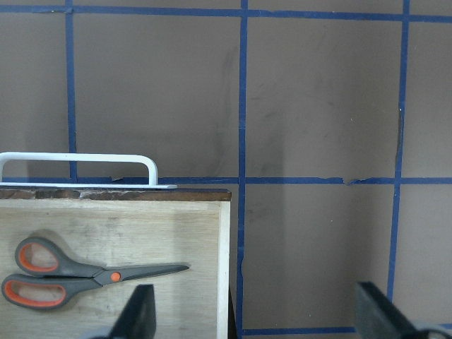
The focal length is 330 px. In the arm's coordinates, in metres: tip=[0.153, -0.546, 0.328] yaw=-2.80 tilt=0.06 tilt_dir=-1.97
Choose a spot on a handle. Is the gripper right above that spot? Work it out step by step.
Handle: at (30, 292)
Where the gripper would land: (232, 219)
Offset right in the image ≈ -0.224 m
Offset up in the image ≈ -0.084 m
Image right, in the arm's axes = (cos(yaw), sin(yaw)) = (cos(-2.80), sin(-2.80)) = (-0.942, -0.335)
Image up, in the arm's axes = (-sin(yaw), cos(yaw)) = (0.335, -0.942)
Move = offset right * image right + offset up * image up = -0.224 * (-0.942, -0.335) + (-0.084) * (0.335, -0.942) = (0.183, 0.154) m
New position = tip + move = (0.153, -0.546) + (0.183, 0.154) = (0.336, -0.392) m
Distance to move = sqrt(0.183^2 + 0.154^2) = 0.239 m
Lined up (within 0.02 m)? 0.239 >= 0.02, so no
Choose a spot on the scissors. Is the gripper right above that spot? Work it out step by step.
Scissors: at (60, 278)
Where the gripper would land: (232, 219)
Offset right in the image ≈ -0.188 m
Offset up in the image ≈ -0.067 m
Image right, in the arm's axes = (cos(yaw), sin(yaw)) = (cos(-2.80), sin(-2.80)) = (-0.942, -0.335)
Image up, in the arm's axes = (-sin(yaw), cos(yaw)) = (0.335, -0.942)
Move = offset right * image right + offset up * image up = -0.188 * (-0.942, -0.335) + (-0.067) * (0.335, -0.942) = (0.155, 0.126) m
New position = tip + move = (0.153, -0.546) + (0.155, 0.126) = (0.308, -0.420) m
Distance to move = sqrt(0.155^2 + 0.126^2) = 0.200 m
Lined up (within 0.02 m)? 0.200 >= 0.02, so no
